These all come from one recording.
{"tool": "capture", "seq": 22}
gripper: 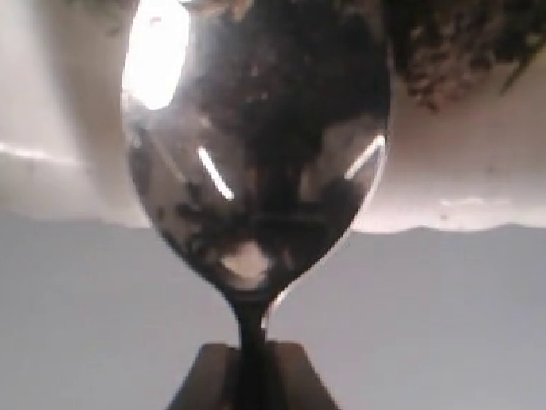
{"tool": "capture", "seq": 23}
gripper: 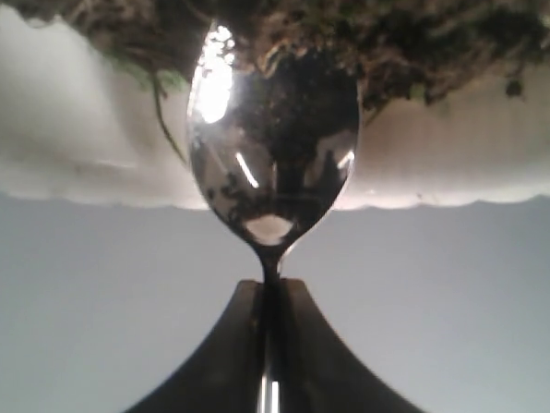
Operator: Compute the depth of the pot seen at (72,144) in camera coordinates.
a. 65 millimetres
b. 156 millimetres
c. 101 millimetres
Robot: c. 101 millimetres
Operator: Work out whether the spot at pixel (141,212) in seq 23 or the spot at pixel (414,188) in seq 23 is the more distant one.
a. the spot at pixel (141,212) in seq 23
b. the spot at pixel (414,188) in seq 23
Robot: a. the spot at pixel (141,212) in seq 23
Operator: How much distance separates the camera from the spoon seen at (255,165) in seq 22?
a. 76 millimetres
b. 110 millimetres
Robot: b. 110 millimetres
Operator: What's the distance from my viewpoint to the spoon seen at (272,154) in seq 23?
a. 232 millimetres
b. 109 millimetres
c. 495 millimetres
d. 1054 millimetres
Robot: b. 109 millimetres
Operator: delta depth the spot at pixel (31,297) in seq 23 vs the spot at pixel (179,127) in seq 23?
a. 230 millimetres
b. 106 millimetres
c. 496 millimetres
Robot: c. 496 millimetres
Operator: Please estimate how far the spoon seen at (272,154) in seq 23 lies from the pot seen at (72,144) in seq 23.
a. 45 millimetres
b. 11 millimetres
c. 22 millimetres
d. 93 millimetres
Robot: a. 45 millimetres
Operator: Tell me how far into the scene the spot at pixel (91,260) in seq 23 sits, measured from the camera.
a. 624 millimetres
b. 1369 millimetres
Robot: a. 624 millimetres
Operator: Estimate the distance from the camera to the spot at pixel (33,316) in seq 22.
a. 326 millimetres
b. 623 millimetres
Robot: b. 623 millimetres
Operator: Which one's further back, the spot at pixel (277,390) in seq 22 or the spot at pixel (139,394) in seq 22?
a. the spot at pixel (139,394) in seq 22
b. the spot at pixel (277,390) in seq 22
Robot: a. the spot at pixel (139,394) in seq 22
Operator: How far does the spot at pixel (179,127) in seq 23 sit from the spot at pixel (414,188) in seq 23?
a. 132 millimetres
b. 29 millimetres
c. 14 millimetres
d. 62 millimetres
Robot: d. 62 millimetres
